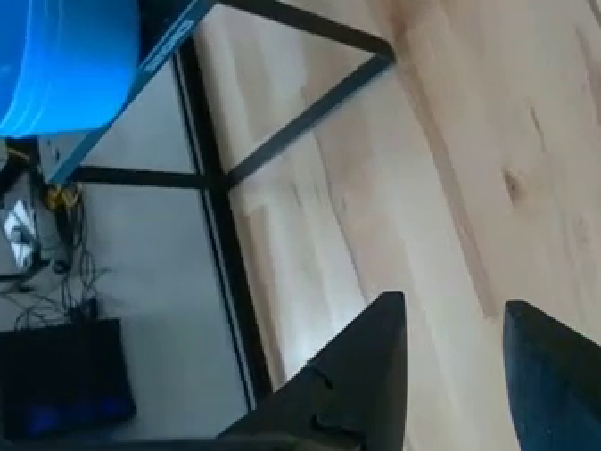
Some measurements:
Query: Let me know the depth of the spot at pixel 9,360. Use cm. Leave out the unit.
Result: 247.6
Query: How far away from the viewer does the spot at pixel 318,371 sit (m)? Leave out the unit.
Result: 0.076
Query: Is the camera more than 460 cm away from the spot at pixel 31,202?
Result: No
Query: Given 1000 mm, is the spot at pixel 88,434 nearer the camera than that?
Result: No
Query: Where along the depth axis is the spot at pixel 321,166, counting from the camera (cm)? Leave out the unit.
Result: 45.5
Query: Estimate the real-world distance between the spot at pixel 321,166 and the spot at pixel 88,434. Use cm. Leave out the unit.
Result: 239.1
